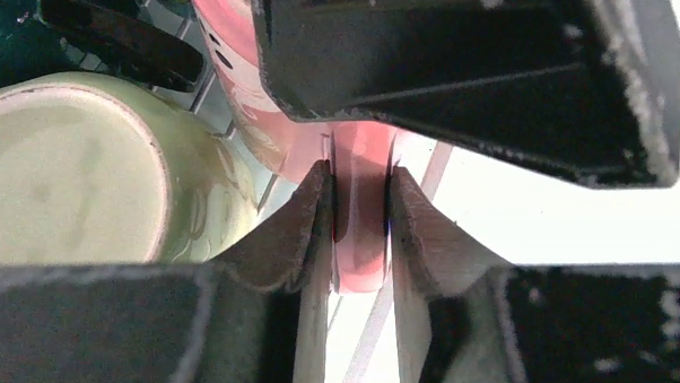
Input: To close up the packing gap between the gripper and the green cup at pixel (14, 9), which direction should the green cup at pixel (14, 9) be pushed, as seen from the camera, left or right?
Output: right
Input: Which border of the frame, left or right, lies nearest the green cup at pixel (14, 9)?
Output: left
